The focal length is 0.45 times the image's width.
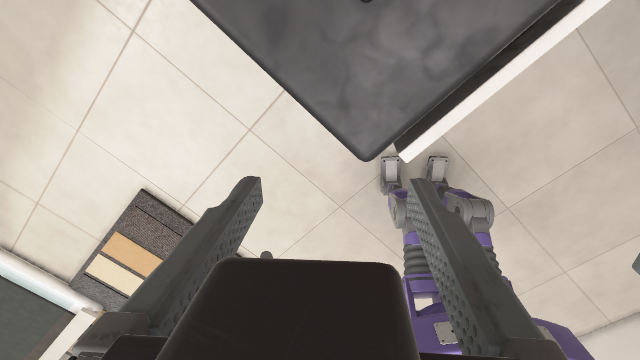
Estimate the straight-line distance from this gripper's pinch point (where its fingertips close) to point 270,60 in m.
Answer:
0.14

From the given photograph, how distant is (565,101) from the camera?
1154 mm

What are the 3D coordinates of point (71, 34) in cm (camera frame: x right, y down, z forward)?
(-94.6, -55.4, 114.4)

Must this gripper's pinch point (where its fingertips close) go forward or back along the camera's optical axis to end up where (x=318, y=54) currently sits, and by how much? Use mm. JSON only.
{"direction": "forward", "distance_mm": 79}

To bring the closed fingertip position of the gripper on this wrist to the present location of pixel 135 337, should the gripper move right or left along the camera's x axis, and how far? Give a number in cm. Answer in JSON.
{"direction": "left", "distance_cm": 4.6}

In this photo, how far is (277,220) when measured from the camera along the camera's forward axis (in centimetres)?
150.8

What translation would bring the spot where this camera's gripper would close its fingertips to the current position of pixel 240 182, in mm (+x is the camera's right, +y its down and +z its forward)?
(-50, -5, -9)

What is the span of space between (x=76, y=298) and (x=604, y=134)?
2.81m

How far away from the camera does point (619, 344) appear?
1.64 meters

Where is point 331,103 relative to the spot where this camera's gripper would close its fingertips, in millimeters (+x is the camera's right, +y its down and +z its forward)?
(3, -74, 98)

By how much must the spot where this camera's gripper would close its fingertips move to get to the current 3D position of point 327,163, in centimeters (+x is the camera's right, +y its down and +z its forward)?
(2.6, -8.0, 117.2)

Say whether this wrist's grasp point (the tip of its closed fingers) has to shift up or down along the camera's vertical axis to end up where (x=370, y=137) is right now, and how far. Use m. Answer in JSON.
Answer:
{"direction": "up", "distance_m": 0.046}

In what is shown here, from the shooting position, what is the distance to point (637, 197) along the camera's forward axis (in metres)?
1.33

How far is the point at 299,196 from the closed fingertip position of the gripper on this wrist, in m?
1.27

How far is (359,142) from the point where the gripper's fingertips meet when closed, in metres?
0.12

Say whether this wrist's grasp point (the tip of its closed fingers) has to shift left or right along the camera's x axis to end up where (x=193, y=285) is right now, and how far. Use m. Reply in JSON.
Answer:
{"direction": "left", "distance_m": 0.047}

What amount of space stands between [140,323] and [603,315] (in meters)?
2.42

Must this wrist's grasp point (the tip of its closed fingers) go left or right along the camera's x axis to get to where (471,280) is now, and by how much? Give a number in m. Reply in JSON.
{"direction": "right", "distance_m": 0.037}

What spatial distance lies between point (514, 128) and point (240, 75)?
44.05 inches

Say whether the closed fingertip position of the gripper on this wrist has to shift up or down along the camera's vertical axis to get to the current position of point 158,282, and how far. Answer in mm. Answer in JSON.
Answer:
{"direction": "down", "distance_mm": 25}
